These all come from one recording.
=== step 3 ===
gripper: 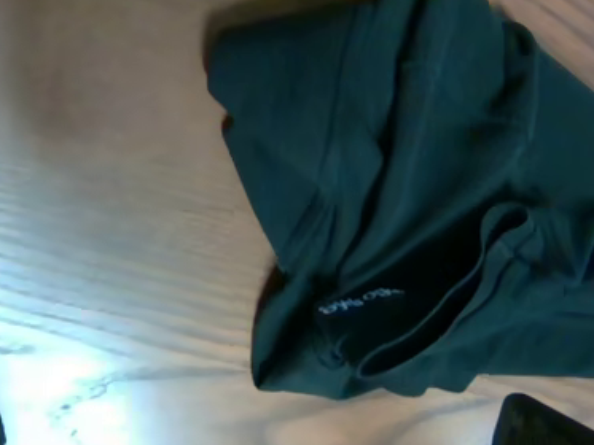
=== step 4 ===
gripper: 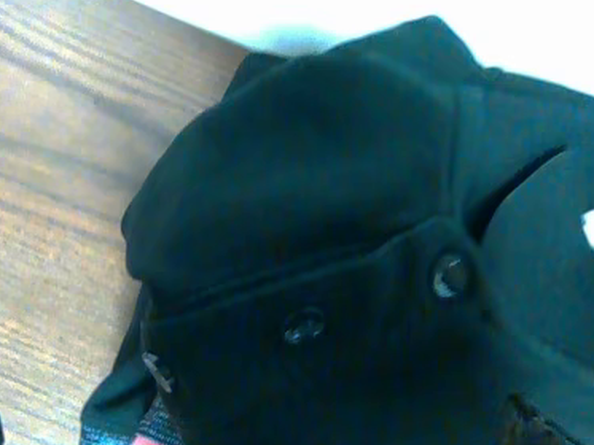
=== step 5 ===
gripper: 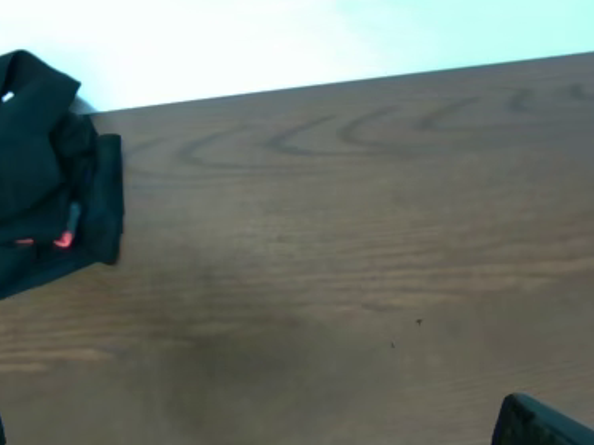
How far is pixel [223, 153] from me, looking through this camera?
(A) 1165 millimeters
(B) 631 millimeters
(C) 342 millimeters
B
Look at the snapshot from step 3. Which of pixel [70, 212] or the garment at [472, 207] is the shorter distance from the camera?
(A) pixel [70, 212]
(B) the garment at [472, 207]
A
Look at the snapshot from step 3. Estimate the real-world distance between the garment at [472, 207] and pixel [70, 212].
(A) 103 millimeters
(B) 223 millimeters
B
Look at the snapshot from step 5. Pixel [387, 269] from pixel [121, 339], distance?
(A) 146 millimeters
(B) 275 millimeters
B
